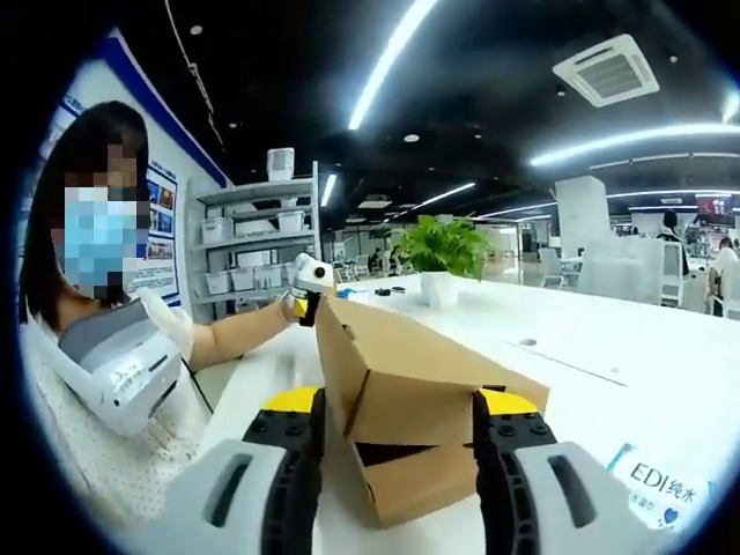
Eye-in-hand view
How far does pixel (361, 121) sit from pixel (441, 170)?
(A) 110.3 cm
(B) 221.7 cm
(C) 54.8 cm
(B)

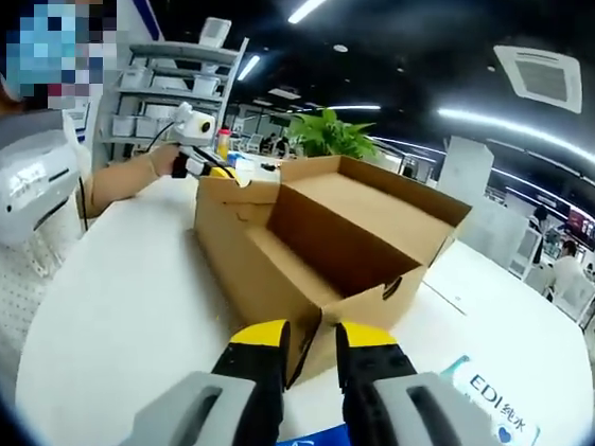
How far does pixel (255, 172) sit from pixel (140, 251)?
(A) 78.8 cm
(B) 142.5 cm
(A)

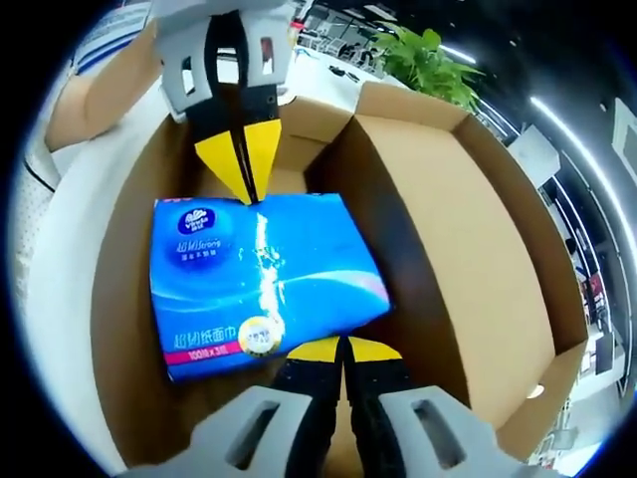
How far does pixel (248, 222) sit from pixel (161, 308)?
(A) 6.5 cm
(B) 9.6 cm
(A)

